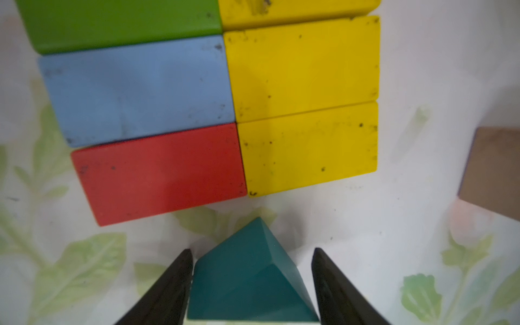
Lining up the fingers on the light blue block at pixel (x=123, y=93) means moving them 5 centimeters left and 8 centimeters up.
The displacement from the fingertips to the red block at pixel (x=156, y=175) in the end-effector frame is 4 centimeters left, 5 centimeters up and 0 centimeters back.
The estimated depth of the green block at pixel (x=248, y=285) from the camera is 7 centimeters.
From where the picture was taken, the light blue block at pixel (x=123, y=93) is about 6 centimeters away.
